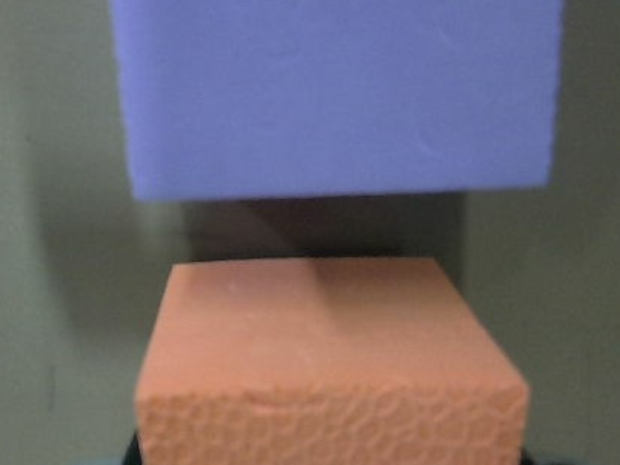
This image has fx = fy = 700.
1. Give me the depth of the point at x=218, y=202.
Somewhere near 6.5 inches.
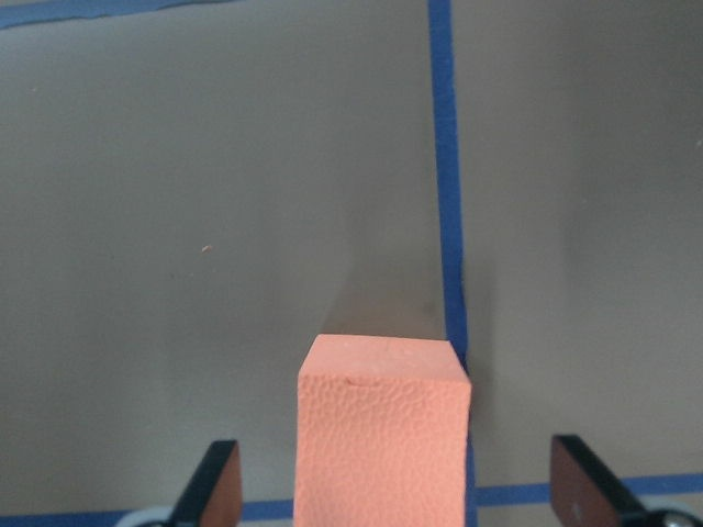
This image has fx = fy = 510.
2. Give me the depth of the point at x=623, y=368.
Somewhere near 8.9 inches.
